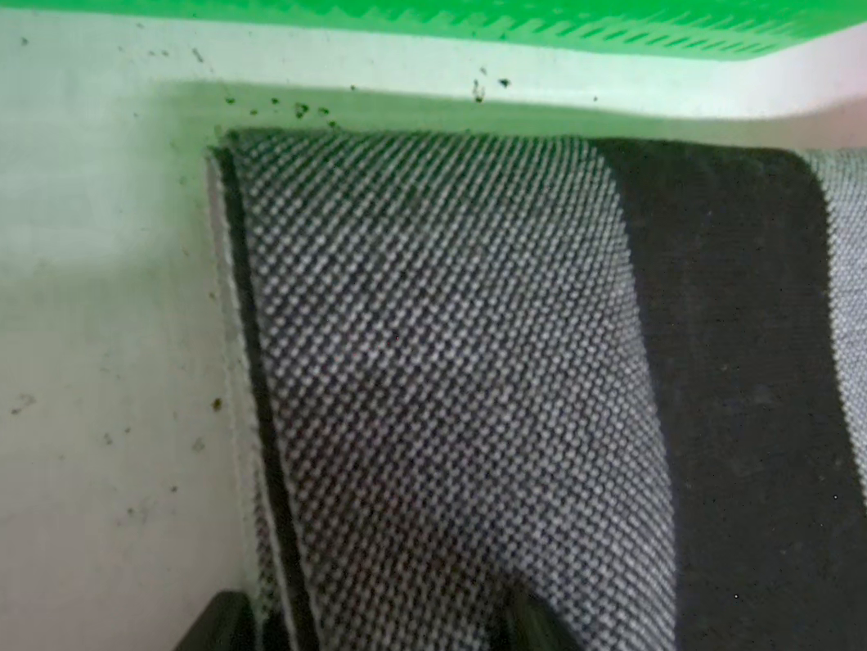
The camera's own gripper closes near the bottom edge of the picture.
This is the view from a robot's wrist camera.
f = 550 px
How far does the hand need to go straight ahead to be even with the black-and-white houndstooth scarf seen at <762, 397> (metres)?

0.040 m from the fingertips.

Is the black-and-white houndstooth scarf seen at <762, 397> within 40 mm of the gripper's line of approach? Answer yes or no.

No

